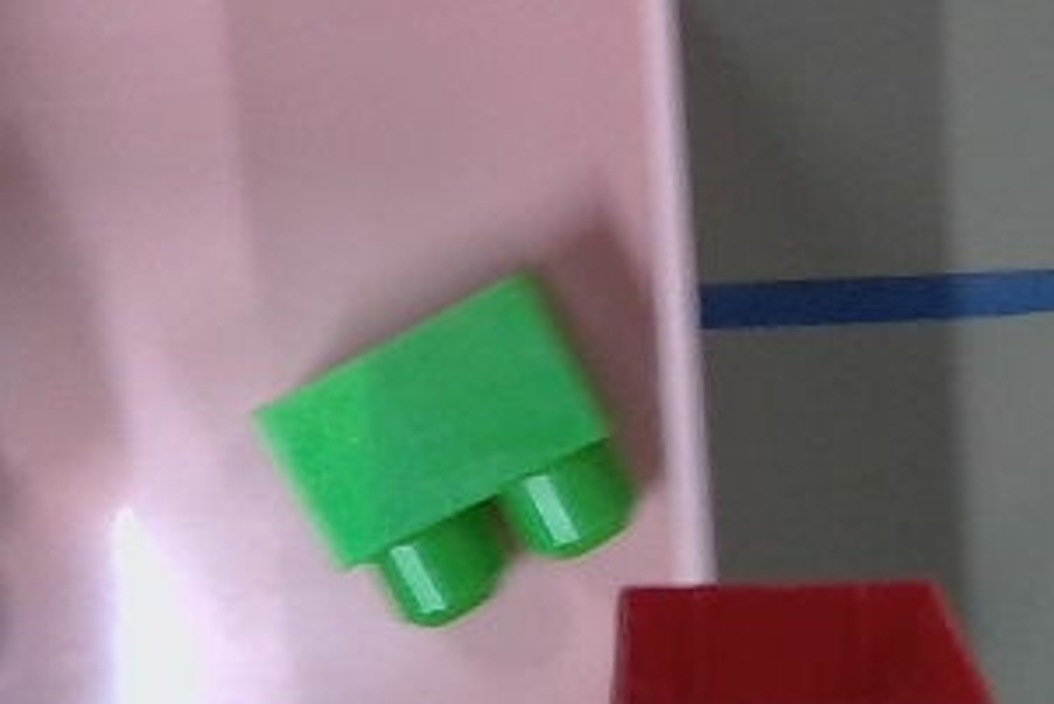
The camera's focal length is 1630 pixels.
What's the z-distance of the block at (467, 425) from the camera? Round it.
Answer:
32 cm
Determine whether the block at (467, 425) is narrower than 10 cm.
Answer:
yes
